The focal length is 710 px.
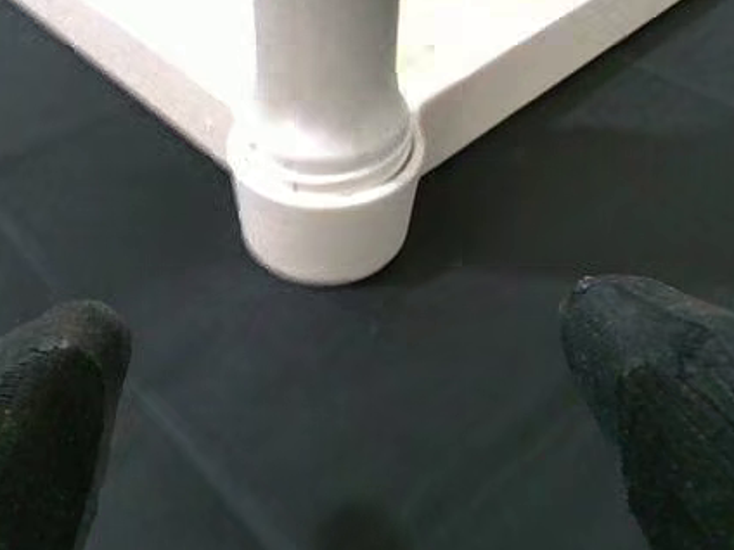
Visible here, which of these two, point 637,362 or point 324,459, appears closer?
point 637,362

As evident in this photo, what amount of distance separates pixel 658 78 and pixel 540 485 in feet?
0.66

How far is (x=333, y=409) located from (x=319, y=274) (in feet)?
0.14

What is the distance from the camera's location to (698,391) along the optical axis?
75 millimetres

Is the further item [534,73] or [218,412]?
[534,73]

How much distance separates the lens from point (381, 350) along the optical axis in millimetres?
199

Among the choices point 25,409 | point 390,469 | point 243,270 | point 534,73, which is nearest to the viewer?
point 25,409

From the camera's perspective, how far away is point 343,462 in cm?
17.6

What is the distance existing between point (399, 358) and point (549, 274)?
0.06 metres

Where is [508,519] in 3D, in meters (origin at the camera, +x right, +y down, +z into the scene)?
(0.032, 0.057, 0.170)

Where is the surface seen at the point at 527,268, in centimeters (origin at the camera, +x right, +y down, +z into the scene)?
(4.9, -0.2, 22.3)

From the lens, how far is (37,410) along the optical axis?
0.07m

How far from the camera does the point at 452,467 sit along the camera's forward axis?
0.18m

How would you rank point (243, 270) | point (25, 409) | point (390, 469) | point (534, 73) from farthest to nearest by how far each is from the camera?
point (534, 73) → point (243, 270) → point (390, 469) → point (25, 409)

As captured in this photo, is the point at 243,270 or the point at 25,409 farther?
the point at 243,270

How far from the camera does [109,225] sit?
23.0cm

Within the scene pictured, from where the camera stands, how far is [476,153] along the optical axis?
10.18 inches

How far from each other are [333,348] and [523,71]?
0.13m

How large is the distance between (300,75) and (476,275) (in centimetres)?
8.5

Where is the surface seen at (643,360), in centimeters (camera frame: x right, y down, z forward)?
(3.0, 0.9, 8.1)

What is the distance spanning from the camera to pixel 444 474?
176mm

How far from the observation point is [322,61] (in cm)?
16.6

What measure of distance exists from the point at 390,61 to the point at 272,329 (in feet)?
0.26
